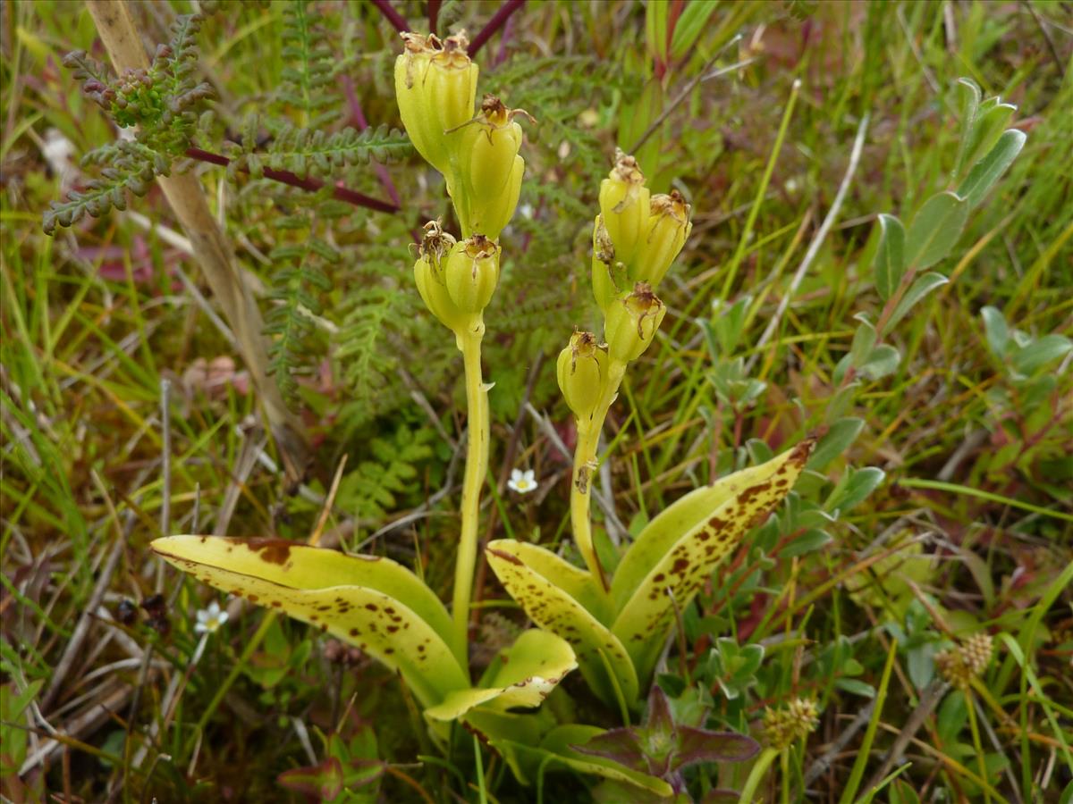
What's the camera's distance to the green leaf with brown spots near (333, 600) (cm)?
roughly 18.1 centimeters
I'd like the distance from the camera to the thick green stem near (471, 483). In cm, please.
roughly 18.9 centimeters
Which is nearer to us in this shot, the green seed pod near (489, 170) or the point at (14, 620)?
the green seed pod near (489, 170)
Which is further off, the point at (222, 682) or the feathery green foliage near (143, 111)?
the point at (222, 682)
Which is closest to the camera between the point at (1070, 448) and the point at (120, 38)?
the point at (120, 38)
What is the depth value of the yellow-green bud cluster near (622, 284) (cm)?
roughly 17.1 centimeters
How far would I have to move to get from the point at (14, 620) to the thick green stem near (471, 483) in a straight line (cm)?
roughly 10.6 centimeters
